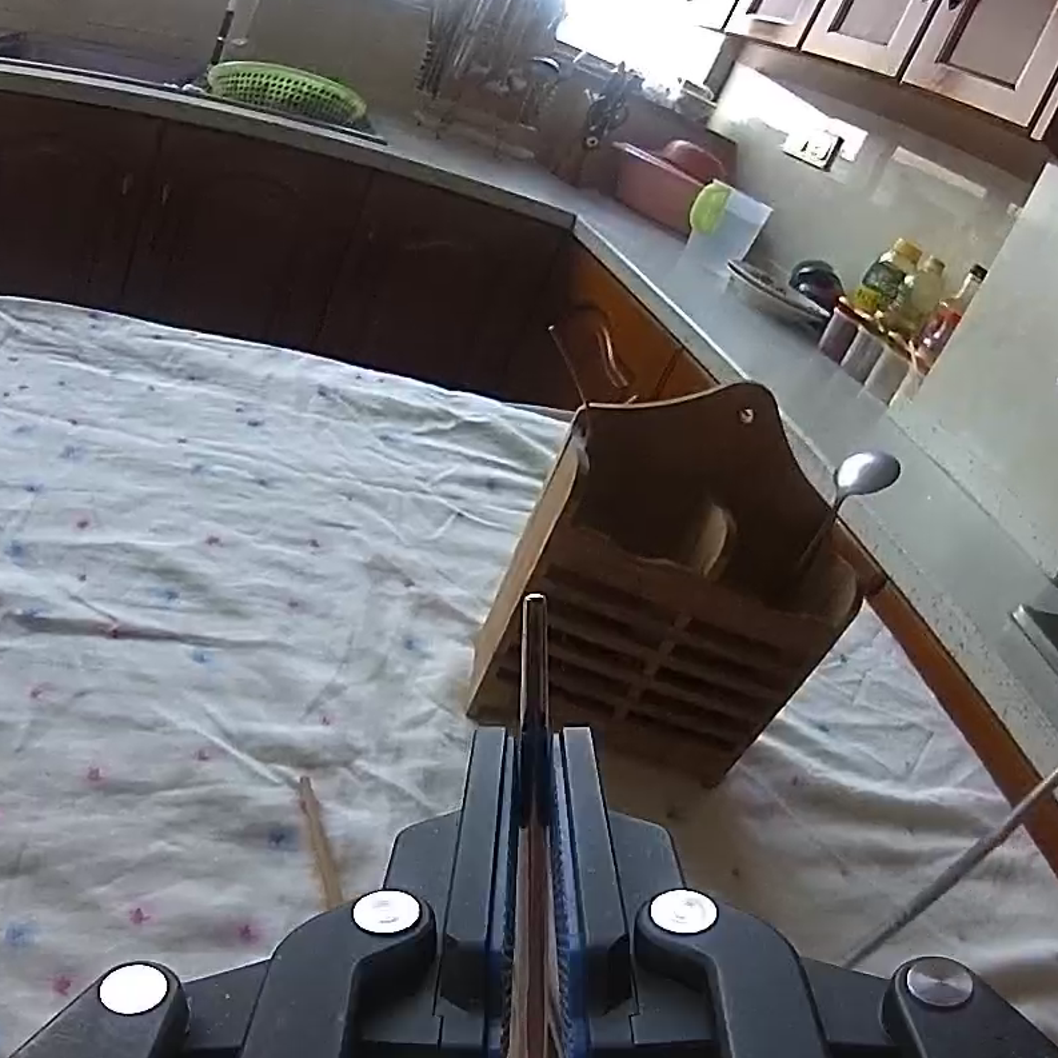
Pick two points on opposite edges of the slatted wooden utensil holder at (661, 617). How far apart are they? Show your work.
True size ≈ 20.8 cm
Edges: (612, 756), (774, 397)
Apparent size = sqrt((774 - 612)^2 + (756 - 397)^2) = 394 px
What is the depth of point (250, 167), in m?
1.23
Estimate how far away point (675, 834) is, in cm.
40.9
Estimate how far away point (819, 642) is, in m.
0.39
